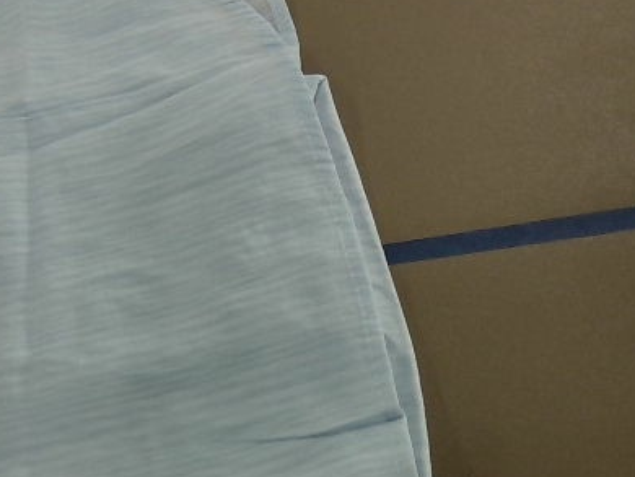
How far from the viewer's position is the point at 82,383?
12.45 inches

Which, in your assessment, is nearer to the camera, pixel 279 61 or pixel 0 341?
pixel 0 341

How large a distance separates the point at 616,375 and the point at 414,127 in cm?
13.7

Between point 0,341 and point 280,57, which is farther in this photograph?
point 280,57

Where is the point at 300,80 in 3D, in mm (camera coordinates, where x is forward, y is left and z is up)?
(364, 8, 75)

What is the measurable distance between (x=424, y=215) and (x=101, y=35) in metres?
0.206

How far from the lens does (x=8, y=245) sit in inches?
13.97

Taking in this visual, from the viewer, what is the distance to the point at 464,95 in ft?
1.122

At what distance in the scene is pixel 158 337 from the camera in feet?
1.047

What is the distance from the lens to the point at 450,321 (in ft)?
0.974

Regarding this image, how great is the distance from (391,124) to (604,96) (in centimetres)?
9.2

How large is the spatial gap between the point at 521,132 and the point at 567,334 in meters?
0.093

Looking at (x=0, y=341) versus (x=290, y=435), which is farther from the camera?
(x=0, y=341)

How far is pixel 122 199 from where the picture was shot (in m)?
0.357

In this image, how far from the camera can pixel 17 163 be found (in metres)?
0.377

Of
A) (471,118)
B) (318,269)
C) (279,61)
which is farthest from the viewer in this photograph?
(279,61)

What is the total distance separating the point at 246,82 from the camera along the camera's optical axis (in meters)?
0.371

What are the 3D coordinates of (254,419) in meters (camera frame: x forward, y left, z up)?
(0.294, 0.025, -0.072)

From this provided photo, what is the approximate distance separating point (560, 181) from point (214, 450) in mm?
179

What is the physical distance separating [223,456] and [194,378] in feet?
0.116

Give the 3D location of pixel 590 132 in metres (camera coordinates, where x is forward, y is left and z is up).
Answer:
(0.320, -0.115, 0.044)

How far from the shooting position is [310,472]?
0.915 ft

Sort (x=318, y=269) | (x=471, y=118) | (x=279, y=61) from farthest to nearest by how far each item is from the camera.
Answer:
(x=279, y=61)
(x=471, y=118)
(x=318, y=269)
